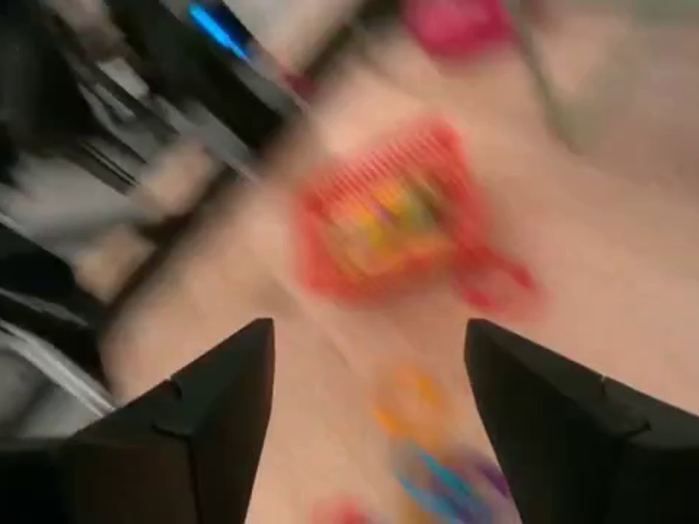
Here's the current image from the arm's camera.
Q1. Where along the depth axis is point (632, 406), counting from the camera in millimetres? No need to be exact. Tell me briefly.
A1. Point (632, 406) is at a depth of 67 mm.

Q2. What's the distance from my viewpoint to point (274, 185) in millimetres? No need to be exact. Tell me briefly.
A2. Seen from the camera, point (274, 185) lies at a depth of 546 mm.

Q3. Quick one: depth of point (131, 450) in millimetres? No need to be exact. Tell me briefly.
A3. Looking through the camera, point (131, 450) is about 46 mm away.

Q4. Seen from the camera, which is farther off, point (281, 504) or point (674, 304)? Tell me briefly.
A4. Of the pair point (281, 504) and point (674, 304), the one farther out is point (281, 504).

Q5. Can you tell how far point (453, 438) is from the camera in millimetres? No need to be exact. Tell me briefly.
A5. Looking through the camera, point (453, 438) is about 315 mm away.

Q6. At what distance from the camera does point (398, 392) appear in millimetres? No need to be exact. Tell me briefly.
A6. Point (398, 392) appears at a camera distance of 351 mm.

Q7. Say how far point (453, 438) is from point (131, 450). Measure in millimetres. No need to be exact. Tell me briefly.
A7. The estimated distance from point (131, 450) to point (453, 438) is 300 mm.

